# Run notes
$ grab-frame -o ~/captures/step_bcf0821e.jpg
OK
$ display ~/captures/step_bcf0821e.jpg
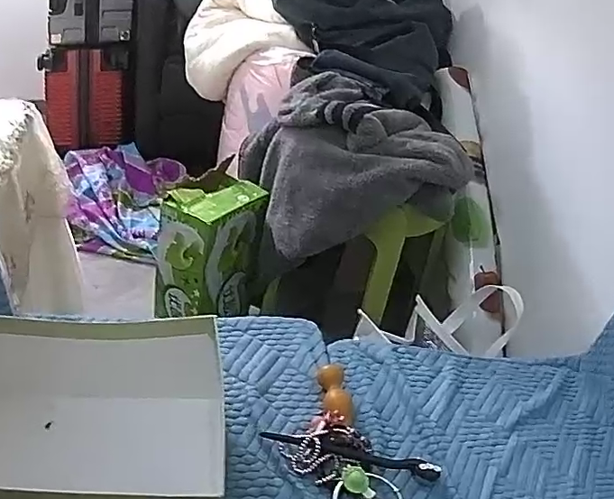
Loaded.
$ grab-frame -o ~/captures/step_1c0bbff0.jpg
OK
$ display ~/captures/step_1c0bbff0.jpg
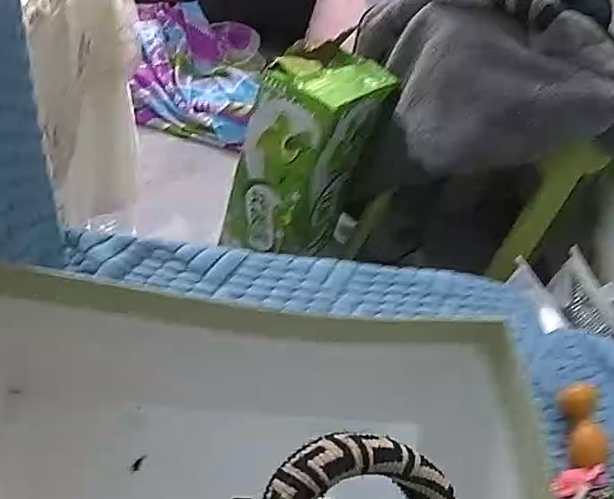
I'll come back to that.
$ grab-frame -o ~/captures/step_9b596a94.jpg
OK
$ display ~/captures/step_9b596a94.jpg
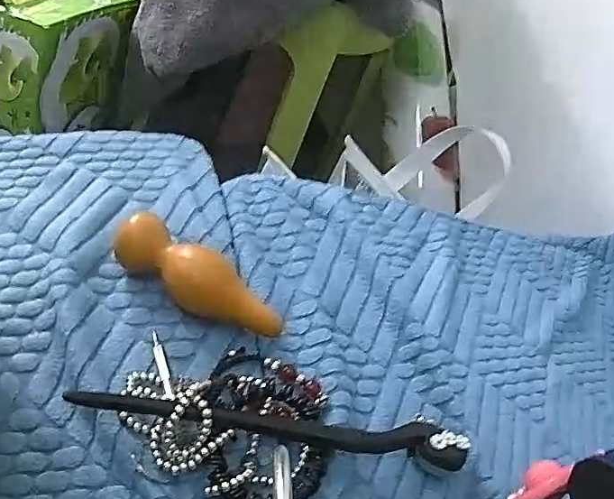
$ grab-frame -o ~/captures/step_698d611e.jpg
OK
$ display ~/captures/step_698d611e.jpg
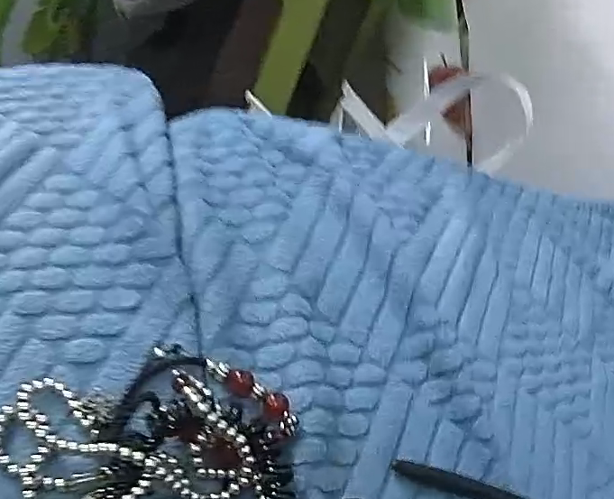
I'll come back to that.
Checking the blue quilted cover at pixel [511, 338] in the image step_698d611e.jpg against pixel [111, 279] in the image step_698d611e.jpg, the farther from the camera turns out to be the blue quilted cover at pixel [511, 338] in the image step_698d611e.jpg.
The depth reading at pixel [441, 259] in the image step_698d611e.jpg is 24cm.
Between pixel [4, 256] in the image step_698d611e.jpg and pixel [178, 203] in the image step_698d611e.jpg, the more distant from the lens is pixel [178, 203] in the image step_698d611e.jpg.
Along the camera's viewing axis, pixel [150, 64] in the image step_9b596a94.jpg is 60cm out.
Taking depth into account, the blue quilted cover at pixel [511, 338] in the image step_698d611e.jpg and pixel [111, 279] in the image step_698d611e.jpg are 17cm apart.
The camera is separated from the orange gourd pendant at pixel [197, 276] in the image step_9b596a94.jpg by 23cm.
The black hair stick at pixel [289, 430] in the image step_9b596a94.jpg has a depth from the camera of 20cm.
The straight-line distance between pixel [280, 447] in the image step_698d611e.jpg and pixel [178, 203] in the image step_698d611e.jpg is 10cm.
